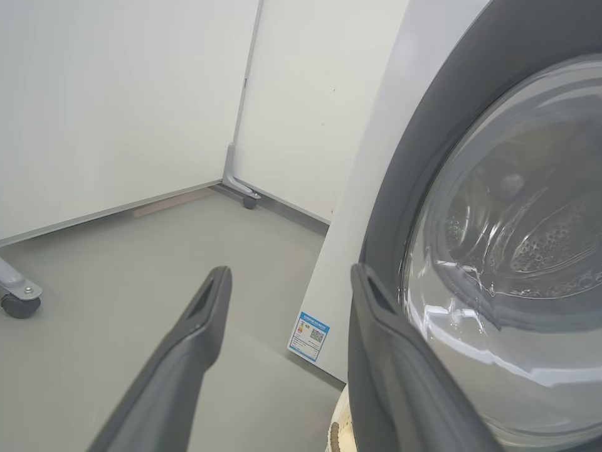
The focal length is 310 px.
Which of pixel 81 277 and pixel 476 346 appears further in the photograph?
pixel 81 277

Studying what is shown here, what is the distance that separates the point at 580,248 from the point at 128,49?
0.947 metres

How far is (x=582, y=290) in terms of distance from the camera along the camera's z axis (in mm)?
430

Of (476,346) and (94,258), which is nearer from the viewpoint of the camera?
(476,346)

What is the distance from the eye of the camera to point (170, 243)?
0.907m

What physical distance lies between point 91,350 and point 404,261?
0.577 m

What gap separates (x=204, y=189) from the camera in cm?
128.6

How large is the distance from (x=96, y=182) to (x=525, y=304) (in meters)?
0.950

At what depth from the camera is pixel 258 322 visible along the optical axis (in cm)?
72.6

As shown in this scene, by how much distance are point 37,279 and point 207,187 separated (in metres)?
0.747

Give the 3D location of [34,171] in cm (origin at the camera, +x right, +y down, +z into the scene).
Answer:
(-57.9, -11.9, 62.8)

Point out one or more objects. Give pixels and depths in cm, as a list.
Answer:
- small blue label sticker [310,336]: 60.9 cm

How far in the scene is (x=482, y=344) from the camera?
0.491m

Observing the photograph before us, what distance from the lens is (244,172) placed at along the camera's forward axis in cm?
126.4

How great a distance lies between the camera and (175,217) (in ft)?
3.398

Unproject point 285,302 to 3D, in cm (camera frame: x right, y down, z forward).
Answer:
(-4.2, 20.1, 81.3)

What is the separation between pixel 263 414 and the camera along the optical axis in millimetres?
546

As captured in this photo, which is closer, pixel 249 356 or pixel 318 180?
pixel 249 356
